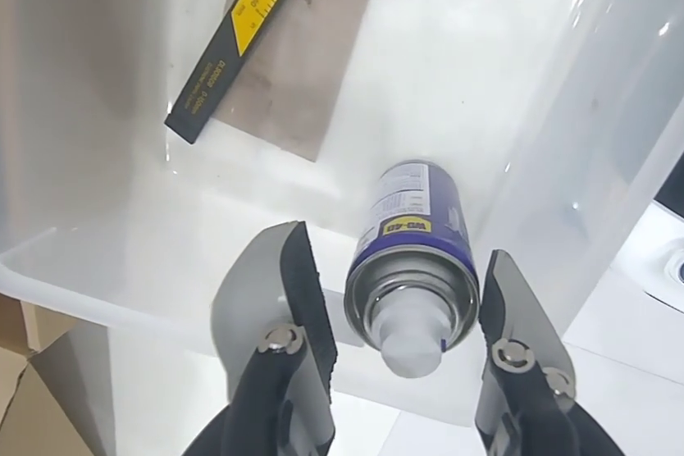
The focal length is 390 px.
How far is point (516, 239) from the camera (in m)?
0.208
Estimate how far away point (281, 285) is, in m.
0.106
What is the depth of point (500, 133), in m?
0.188
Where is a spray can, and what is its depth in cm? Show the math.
Location: (411, 292)
Edge pixels: (357, 249), (478, 290)
Span in pixels = sqrt((478 - 357)**2 + (290 - 249)**2) = 128 px
Actual span ~ 3.9 cm
Depth = focal length * actual span / span in pixels = 390 * 3.9 / 128 = 11.9 cm
